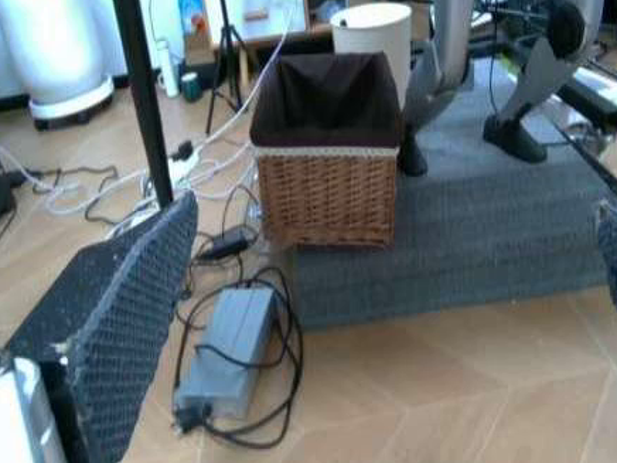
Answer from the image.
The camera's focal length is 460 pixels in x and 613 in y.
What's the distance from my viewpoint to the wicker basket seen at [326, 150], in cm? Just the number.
92.8
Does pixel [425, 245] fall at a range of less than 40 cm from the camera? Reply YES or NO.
NO
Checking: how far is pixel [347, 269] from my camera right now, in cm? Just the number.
99.2
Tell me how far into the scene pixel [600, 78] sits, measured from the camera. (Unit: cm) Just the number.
152.4
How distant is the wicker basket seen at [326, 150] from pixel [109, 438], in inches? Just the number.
33.8
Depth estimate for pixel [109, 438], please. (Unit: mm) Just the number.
85
